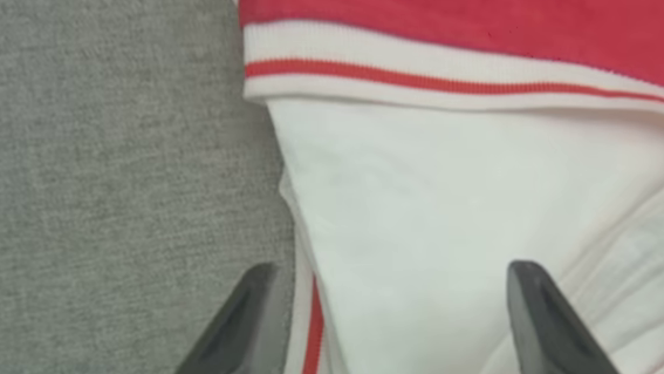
Q1. Find the depth of the spot at x=657, y=160.
A1. 15.1 centimetres

Q2. Find the depth of the spot at x=378, y=279.
A2. 13.7 centimetres

Q3. Find the depth of the spot at x=251, y=120.
A3. 15.6 centimetres

Q4. Find the depth of the spot at x=39, y=123.
A4. 14.9 centimetres

Q5. Find the depth of the spot at x=57, y=81.
A5. 15.3 centimetres

